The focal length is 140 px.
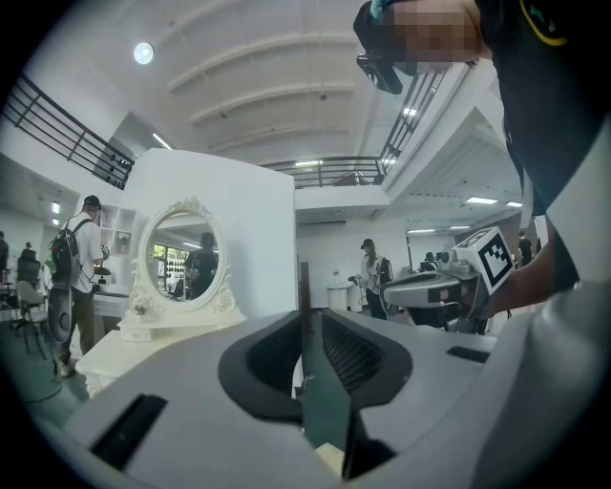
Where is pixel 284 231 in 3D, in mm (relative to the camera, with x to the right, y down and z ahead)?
(-203, -89, 1248)

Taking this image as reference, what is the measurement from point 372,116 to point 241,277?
4.262m

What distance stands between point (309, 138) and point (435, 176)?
137.86 inches

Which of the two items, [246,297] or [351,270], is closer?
[246,297]

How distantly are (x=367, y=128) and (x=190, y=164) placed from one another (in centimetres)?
399.3

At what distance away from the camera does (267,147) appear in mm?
3983

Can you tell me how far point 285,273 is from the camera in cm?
116.5

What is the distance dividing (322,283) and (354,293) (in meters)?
0.893

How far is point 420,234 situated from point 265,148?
5.579m

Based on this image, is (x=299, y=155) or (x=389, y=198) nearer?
(x=389, y=198)

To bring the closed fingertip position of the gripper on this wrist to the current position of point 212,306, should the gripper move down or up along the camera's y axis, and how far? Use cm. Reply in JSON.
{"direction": "down", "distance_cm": 35.7}

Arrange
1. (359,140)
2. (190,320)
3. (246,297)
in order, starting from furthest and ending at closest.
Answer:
(359,140) → (246,297) → (190,320)

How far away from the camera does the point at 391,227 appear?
153.42 inches

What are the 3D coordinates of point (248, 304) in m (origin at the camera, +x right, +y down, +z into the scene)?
(-0.477, 0.511, 1.076)

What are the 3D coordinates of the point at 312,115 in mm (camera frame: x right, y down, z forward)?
(143, -3302, 3033)

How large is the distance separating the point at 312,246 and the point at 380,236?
1.977m

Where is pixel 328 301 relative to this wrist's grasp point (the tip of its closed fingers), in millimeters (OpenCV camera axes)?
(507, 1363, 3142)

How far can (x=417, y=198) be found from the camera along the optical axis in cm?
279.3

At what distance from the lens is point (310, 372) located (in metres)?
1.345

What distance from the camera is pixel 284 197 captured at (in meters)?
1.322

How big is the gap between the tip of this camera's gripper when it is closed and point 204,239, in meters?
1.117

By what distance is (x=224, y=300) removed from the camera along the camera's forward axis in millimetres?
836

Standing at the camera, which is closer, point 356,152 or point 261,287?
point 261,287

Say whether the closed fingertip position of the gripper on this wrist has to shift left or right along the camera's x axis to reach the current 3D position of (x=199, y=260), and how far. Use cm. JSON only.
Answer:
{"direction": "left", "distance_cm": 80.5}

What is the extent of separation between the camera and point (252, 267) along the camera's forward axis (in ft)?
3.784

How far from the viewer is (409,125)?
1734mm

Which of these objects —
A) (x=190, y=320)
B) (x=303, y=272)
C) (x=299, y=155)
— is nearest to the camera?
(x=190, y=320)
